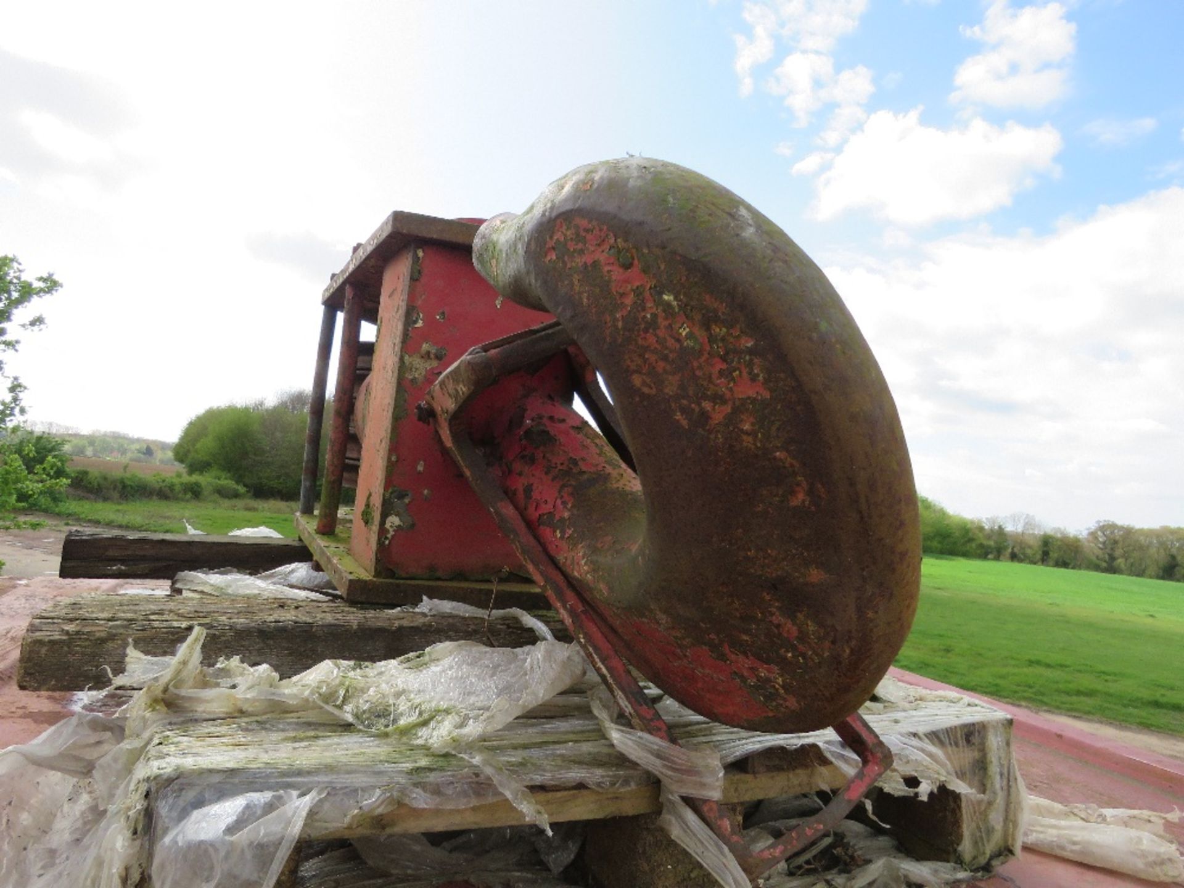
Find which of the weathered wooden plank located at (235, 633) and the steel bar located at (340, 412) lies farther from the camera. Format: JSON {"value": "steel bar"}
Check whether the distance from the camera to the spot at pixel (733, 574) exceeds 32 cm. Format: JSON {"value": true}
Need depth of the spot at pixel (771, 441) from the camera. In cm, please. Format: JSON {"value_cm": 63.6}
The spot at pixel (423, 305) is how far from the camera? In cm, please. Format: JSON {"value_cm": 124.3}
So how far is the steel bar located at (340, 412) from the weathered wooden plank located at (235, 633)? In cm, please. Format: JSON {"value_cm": 63.4}
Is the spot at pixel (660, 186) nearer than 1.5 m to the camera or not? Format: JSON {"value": true}
